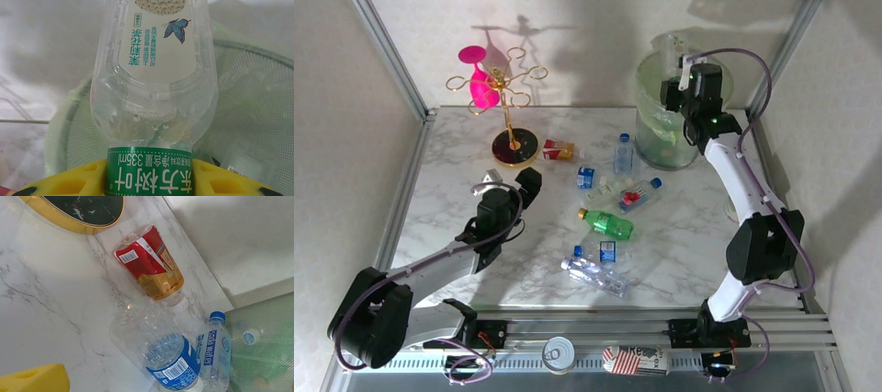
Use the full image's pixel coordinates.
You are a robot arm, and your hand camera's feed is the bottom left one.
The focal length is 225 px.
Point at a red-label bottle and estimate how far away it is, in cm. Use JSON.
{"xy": [150, 268], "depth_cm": 28.9}
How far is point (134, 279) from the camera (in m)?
0.324
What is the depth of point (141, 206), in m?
0.385
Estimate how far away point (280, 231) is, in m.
0.485
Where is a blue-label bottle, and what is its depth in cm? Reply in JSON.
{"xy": [162, 354], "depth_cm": 28.2}
